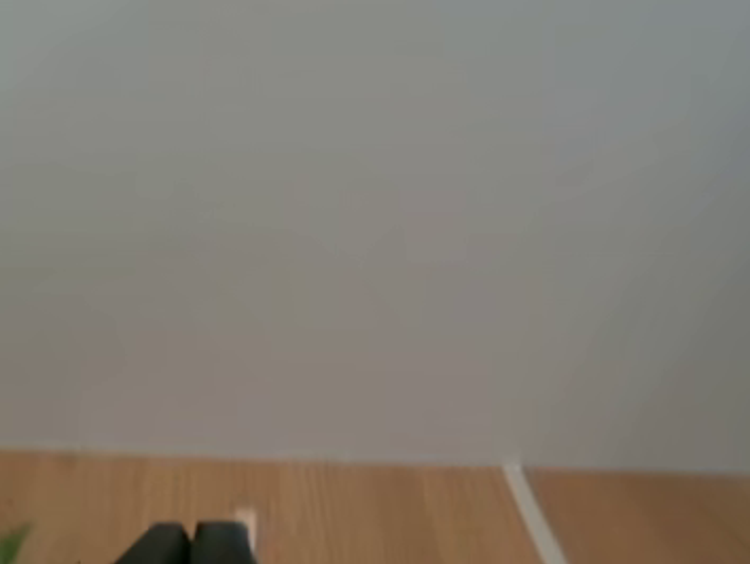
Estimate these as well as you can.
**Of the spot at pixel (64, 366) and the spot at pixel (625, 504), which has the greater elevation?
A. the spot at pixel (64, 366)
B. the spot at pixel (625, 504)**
A. the spot at pixel (64, 366)

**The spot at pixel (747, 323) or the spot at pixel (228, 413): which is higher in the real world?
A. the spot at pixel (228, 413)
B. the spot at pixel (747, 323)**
B. the spot at pixel (747, 323)

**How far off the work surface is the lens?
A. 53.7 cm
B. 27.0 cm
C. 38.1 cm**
B. 27.0 cm

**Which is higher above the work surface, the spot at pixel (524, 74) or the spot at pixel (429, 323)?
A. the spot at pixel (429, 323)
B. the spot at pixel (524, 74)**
B. the spot at pixel (524, 74)

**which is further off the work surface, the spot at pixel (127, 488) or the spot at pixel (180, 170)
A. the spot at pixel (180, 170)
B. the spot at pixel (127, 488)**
A. the spot at pixel (180, 170)

